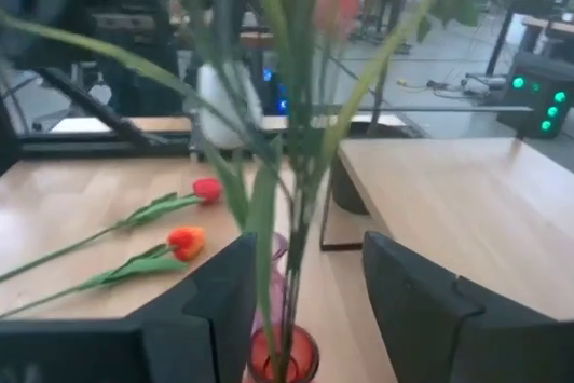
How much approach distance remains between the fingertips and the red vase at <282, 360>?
Around 0.056 m forward.
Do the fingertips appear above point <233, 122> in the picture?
No.
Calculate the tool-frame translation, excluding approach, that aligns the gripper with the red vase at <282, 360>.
You'd move 0.010 m left and 0.103 m down.
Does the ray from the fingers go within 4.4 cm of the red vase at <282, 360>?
No.
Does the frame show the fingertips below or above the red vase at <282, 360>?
In the frame, the fingertips are above the red vase at <282, 360>.
